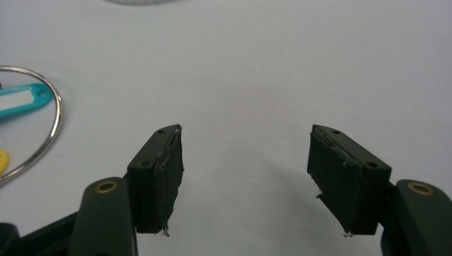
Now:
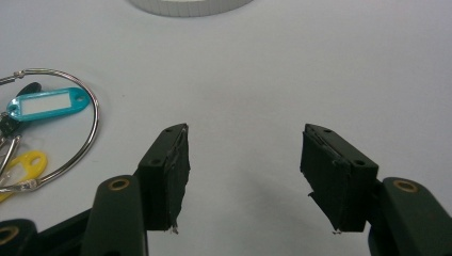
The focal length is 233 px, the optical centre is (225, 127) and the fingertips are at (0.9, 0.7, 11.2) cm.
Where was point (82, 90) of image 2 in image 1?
[43, 85]
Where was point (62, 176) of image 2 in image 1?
[25, 172]
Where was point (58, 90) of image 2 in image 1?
[19, 87]
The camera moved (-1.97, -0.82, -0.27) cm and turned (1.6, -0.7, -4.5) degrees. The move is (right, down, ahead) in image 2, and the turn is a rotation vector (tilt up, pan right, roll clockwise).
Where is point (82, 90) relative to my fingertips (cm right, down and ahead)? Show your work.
Match in image 1: (43, 85)
Lens distortion: small
With the camera's turn undone = (43, 85) rotated by (-1.6, 0.7, 4.5) degrees = (52, 78)
Disparity in x = 52 - 82 = -30 px
Pixels from centre = 52 - 225 = -173 px
Depth = (focal length * move right - pixels from centre * move ahead) / disparity = (233 * (-1.97) - (-173) * (-0.27)) / (-30) = (-459.01 - 46.71) / (-30) = -505.72 / (-30) = 16.9 cm
Right of the camera ~ -10.5 cm
Down from the camera ~ -2.8 cm
From the fingertips = (right, down, depth) - fingertips = (-10.5, -2.8, 16.9) - (0.9, 0.7, 11.2) = (-11.4, -3.5, 5.7) cm
Between the fingers? no
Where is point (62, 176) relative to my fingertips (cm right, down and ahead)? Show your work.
Match in image 1: (25, 172)
Lens distortion: small
With the camera's turn undone = (25, 172) rotated by (-1.6, 0.7, 4.5) degrees = (26, 163)
Disparity in x = 26 - 62 = -36 px
Pixels from centre = 26 - 225 = -199 px
Depth = (focal length * move right - pixels from centre * move ahead) / disparity = (233 * (-1.97) - (-199) * (-0.27)) / (-36) = (-459.01 - 53.73) / (-36) = -512.74 / (-36) = 14.2 cm
Right of the camera ~ -10.1 cm
Down from the camera ~ 3.0 cm
From the fingertips = (right, down, depth) - fingertips = (-10.1, 3.0, 14.2) - (0.9, 0.7, 11.2) = (-11.0, 2.3, 3.0) cm
Between the fingers? no
